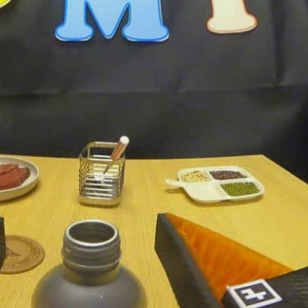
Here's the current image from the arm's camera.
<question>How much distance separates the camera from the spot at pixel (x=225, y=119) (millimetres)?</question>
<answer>865 millimetres</answer>
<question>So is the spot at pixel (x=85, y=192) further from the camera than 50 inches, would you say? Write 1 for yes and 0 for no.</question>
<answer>0</answer>
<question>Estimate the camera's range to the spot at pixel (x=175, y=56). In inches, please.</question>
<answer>32.7 inches</answer>
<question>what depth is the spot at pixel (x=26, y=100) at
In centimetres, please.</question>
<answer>82.8 centimetres</answer>
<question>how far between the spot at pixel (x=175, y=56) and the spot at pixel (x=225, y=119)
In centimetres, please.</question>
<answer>24.7 centimetres</answer>
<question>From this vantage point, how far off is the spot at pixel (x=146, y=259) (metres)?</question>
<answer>0.383 metres</answer>
